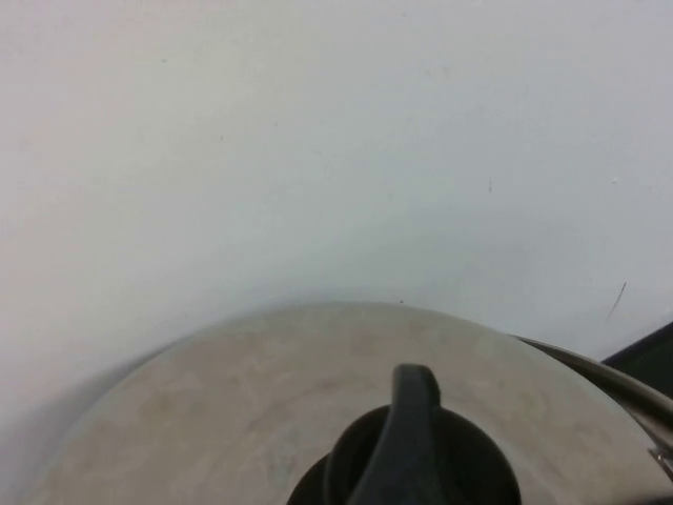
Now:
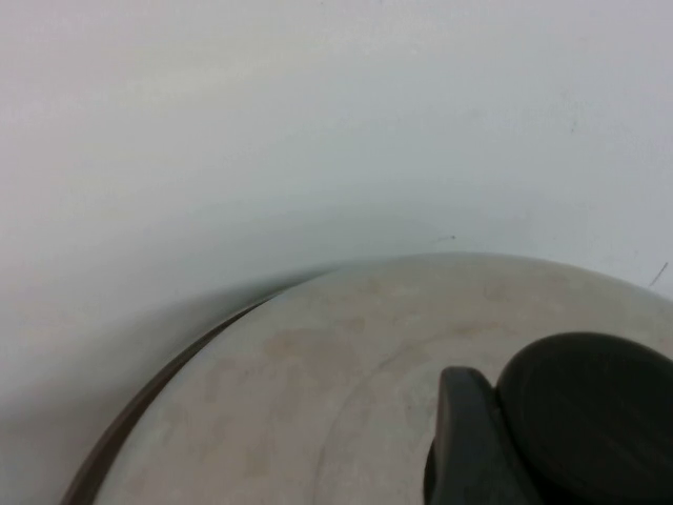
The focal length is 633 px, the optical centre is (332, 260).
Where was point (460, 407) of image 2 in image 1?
on the gripper
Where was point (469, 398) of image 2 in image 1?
on the gripper
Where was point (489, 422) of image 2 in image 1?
on the gripper
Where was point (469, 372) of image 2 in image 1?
on the gripper
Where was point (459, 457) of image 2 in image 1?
on the gripper
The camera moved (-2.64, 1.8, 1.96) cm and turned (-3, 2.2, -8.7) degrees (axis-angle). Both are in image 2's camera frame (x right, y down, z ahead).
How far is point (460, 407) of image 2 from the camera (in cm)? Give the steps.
In image 1: it moves with the camera, so can't triangulate
Depth by eye ≈ 9.5 cm
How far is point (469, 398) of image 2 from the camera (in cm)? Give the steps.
In image 1: it moves with the camera, so can't triangulate
Depth by eye ≈ 9.8 cm
